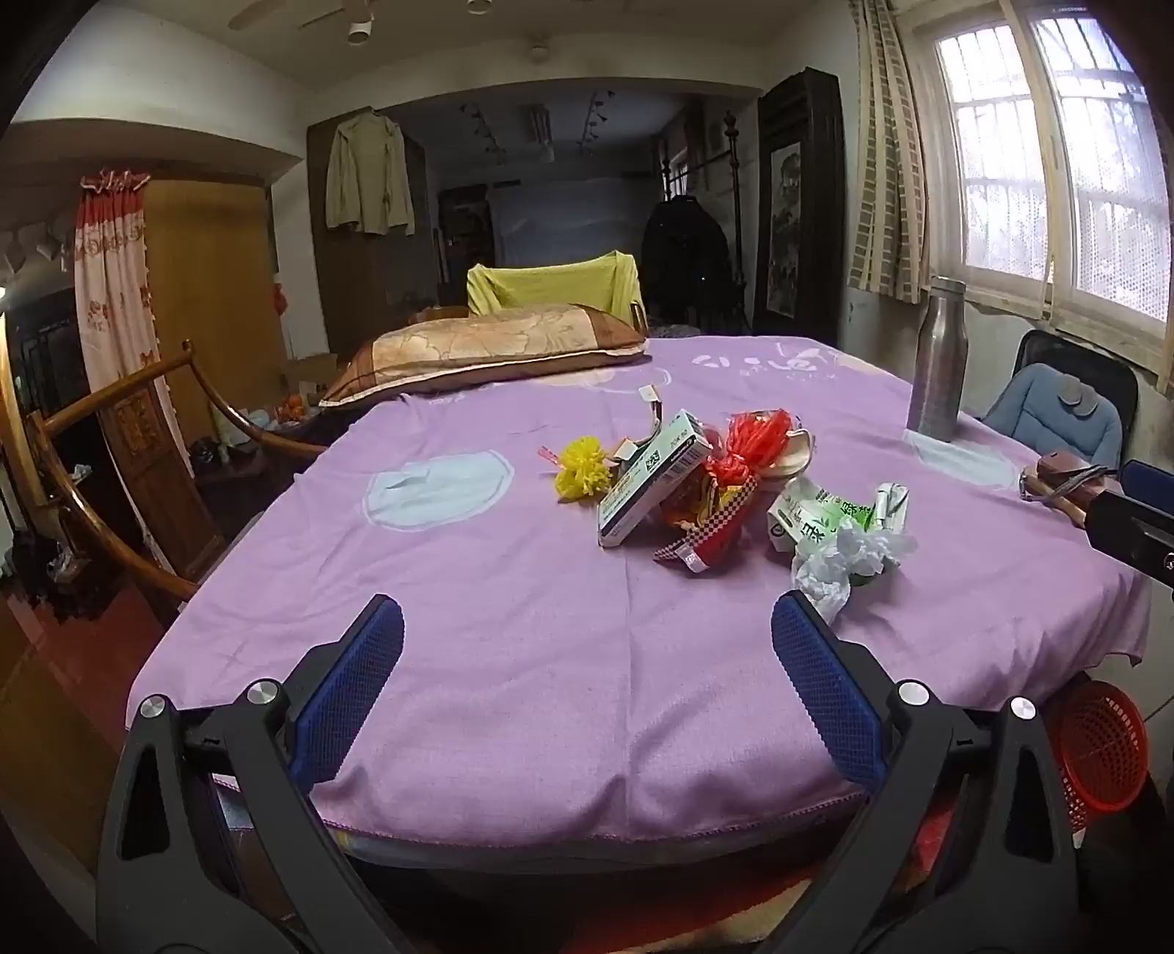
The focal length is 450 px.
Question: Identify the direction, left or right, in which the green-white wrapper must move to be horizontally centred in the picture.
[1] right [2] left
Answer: 2

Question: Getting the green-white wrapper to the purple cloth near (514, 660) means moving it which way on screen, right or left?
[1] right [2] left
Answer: 2

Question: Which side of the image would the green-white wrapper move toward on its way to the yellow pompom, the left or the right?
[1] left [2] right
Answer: 1

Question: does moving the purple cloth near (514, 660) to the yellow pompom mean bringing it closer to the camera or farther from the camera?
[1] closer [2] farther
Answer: 2

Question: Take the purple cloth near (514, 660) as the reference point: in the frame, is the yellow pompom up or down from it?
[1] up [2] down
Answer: 1

